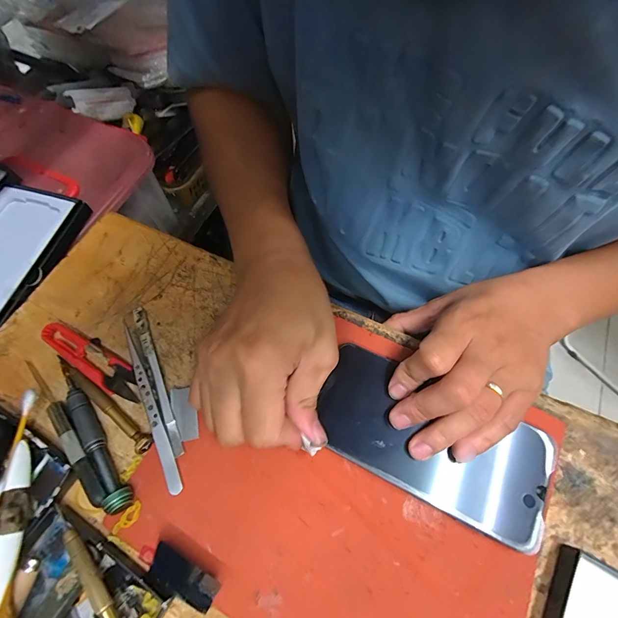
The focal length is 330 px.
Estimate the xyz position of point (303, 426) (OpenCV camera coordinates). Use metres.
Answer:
(-0.004, 0.076, 0.214)

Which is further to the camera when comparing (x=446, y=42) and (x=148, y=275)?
(x=148, y=275)

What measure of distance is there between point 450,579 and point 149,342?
26.5 centimetres

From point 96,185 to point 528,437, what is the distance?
0.49 meters

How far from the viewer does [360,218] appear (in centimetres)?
29.1

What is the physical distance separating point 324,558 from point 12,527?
190mm

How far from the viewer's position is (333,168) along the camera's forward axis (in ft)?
0.86

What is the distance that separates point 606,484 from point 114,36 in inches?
26.08

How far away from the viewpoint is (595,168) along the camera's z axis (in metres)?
0.21

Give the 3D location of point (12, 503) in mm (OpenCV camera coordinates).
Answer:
(-183, 120, 205)

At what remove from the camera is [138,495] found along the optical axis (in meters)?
0.22

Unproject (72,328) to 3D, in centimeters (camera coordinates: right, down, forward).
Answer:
(-20.0, 1.6, 28.1)

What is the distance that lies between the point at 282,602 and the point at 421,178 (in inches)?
12.12

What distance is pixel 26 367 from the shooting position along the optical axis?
26.5 centimetres

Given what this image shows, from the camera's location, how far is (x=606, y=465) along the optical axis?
0.23 metres

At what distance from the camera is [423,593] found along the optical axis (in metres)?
0.20

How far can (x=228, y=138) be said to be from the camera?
11.45 inches

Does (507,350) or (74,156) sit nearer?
(507,350)

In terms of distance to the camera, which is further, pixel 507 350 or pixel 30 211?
pixel 30 211

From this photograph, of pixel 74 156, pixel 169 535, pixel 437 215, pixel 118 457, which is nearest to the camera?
pixel 169 535

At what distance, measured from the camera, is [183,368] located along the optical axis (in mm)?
268

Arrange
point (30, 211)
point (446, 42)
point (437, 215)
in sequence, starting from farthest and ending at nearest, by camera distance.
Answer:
point (30, 211), point (437, 215), point (446, 42)

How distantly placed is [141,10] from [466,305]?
516 millimetres
